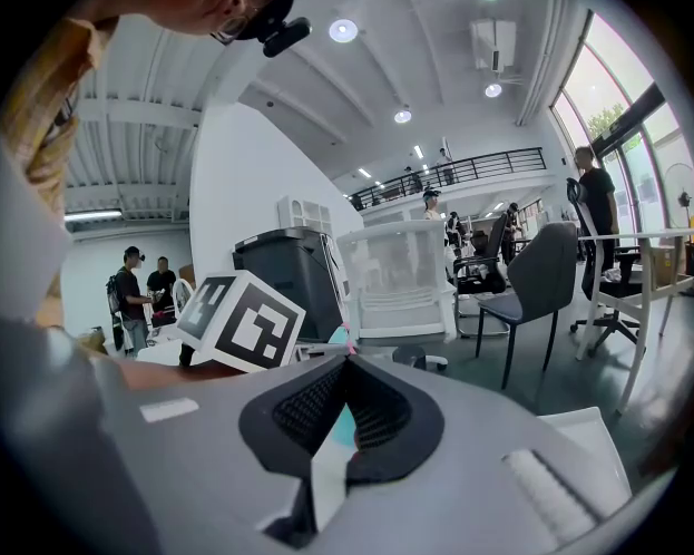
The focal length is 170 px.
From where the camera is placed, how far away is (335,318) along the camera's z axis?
1.119 metres

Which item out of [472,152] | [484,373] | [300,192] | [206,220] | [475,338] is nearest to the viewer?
[484,373]

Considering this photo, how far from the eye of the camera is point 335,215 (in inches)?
133.11

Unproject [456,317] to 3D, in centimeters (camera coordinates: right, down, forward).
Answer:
(90.7, 33.4, 123.9)

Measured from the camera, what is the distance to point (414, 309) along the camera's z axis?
712 mm

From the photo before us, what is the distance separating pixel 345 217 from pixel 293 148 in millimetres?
1834

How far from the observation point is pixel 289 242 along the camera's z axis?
2.970ft

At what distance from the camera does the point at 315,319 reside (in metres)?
0.932

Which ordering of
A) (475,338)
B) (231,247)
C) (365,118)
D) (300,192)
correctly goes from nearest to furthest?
1. (231,247)
2. (475,338)
3. (300,192)
4. (365,118)

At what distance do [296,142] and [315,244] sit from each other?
6213mm

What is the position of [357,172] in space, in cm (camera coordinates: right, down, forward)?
(39.4, -416.0, 595.3)

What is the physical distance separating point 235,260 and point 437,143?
657.5 cm

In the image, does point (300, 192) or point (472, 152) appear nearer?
point (300, 192)

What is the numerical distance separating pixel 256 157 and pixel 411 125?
5056mm

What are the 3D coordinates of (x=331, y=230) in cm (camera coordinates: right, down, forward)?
(-29.1, -88.2, 304.1)

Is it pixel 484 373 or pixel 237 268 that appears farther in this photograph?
pixel 237 268

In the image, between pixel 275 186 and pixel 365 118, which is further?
pixel 365 118

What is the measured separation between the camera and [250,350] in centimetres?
9.9

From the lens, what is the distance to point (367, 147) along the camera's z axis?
5077mm

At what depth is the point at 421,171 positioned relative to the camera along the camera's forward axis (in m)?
4.553

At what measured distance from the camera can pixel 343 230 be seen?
11.604 feet

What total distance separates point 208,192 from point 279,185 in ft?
5.525

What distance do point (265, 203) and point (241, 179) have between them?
453 millimetres
